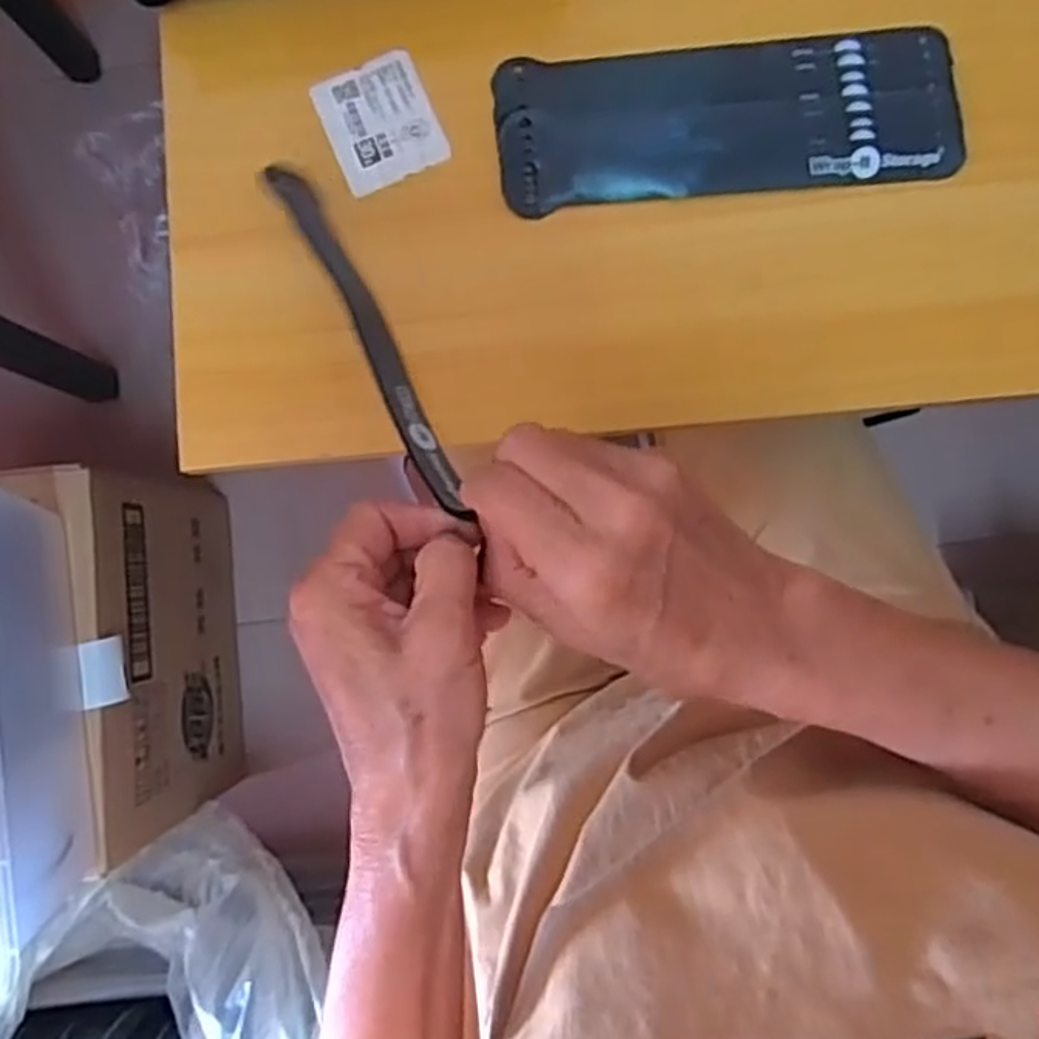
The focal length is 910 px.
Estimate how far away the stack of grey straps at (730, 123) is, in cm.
40.5
